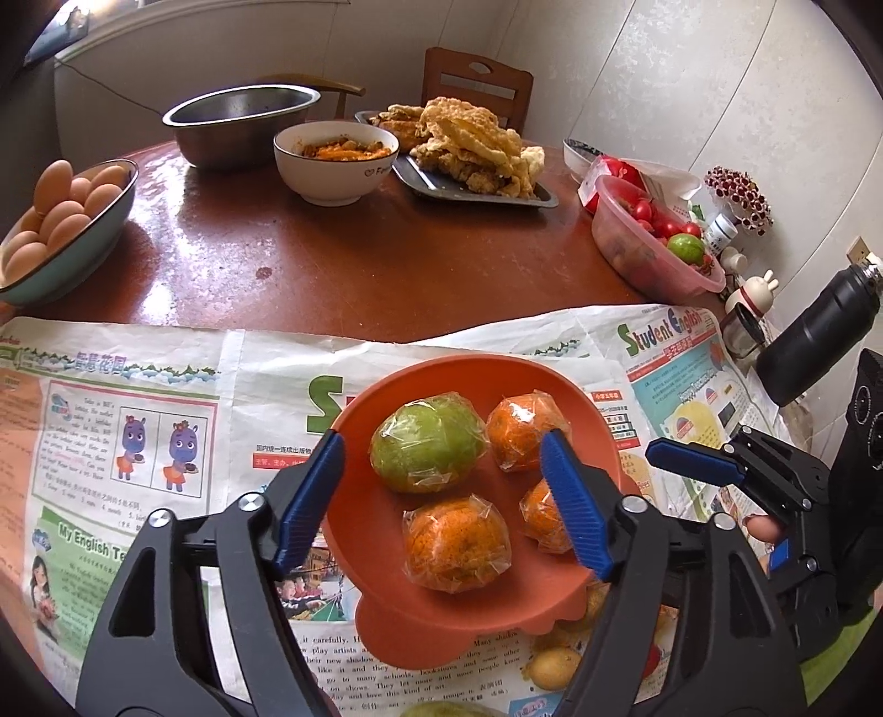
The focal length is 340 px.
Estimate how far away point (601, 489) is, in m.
0.08
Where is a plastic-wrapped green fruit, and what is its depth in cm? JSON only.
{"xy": [424, 449], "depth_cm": 13.1}
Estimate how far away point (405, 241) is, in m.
0.27
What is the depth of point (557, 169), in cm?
53.2
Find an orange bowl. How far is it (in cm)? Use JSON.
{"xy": [409, 626], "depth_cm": 9.8}
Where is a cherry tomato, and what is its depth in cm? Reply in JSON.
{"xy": [642, 212], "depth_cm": 37.0}
